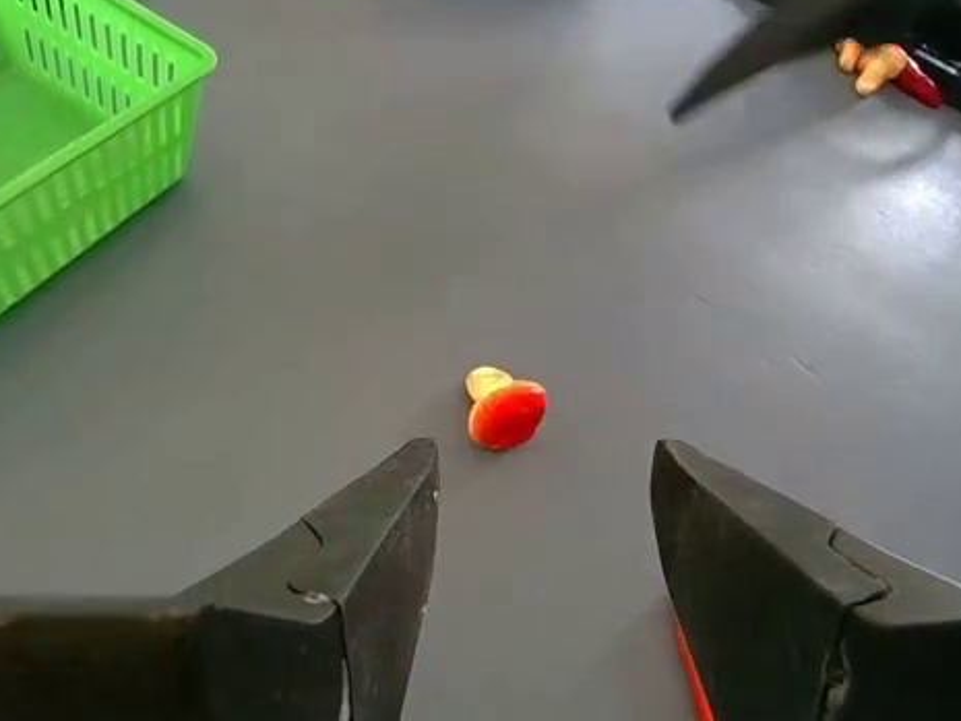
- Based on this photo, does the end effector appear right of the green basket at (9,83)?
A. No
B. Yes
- B
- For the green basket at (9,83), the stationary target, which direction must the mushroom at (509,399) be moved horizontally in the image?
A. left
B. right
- A
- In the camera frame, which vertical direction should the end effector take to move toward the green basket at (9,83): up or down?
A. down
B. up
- B
